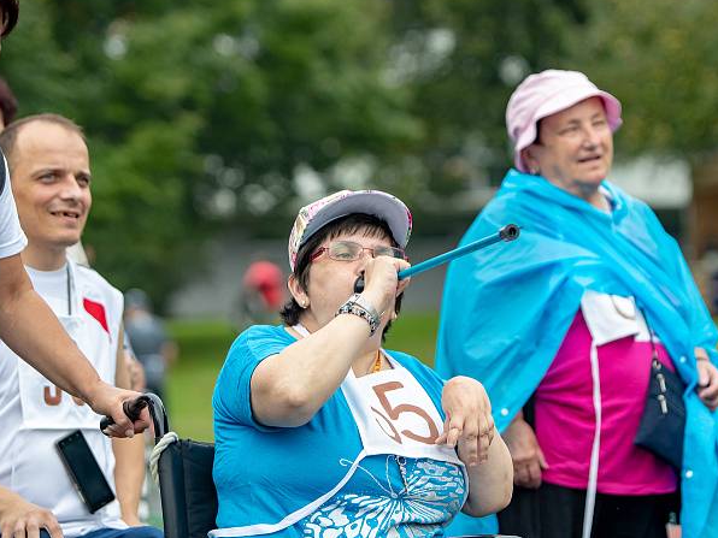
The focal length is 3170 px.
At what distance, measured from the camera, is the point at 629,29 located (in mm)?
53991

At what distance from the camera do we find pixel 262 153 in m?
67.0

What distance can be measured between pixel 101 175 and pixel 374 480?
146 feet

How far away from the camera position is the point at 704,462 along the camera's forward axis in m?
9.60

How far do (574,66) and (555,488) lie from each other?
2166 inches

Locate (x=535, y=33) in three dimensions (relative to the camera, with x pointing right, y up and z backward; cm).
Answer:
(441, 590, -7921)

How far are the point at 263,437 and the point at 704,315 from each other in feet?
10.7

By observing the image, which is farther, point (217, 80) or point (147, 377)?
point (217, 80)

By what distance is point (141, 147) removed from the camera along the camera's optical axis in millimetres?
53312

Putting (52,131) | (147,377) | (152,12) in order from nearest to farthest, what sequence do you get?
(52,131) → (147,377) → (152,12)

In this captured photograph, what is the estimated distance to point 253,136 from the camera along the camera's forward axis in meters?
64.6

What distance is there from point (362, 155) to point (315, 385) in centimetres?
6192

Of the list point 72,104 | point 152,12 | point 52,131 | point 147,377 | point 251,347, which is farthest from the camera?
point 152,12

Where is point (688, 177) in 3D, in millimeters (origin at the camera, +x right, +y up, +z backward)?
(6650, 1848, -64007)

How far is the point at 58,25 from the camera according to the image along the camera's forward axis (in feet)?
181

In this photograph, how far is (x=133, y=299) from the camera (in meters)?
37.3

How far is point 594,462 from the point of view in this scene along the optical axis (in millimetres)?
9698

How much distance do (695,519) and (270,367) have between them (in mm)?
2888

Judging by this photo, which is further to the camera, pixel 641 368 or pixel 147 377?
pixel 147 377

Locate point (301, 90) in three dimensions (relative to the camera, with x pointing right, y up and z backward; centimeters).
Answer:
(-116, 360, -6413)

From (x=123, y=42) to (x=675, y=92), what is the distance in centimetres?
1258

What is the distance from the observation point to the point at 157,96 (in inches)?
2154

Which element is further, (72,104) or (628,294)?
(72,104)
